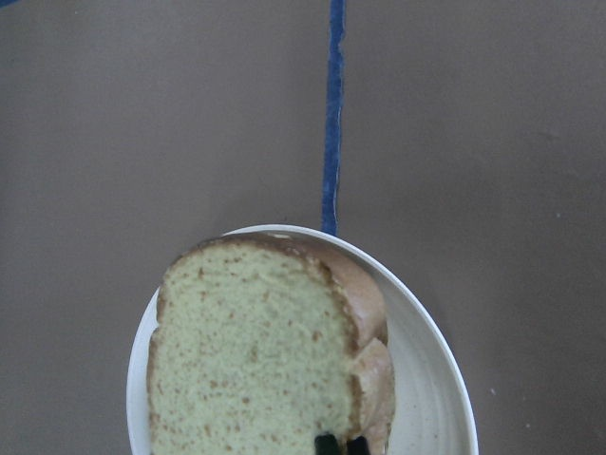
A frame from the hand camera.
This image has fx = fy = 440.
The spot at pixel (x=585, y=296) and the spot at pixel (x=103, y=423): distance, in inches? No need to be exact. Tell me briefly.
Between the spot at pixel (x=585, y=296) and the spot at pixel (x=103, y=423), the distance is 12 in.
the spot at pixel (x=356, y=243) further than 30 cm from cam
no
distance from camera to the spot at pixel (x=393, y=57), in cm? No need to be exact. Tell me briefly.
In this image, the depth of the spot at pixel (x=393, y=57) is roughly 23 cm.
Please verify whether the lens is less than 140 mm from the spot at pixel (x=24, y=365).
no
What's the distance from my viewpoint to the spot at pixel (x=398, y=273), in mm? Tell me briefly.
Along the camera's viewing axis, the spot at pixel (x=398, y=273) is 225 mm out.
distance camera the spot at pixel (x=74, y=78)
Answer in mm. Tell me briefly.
The distance between the lens and the spot at pixel (x=74, y=78) is 344 mm.
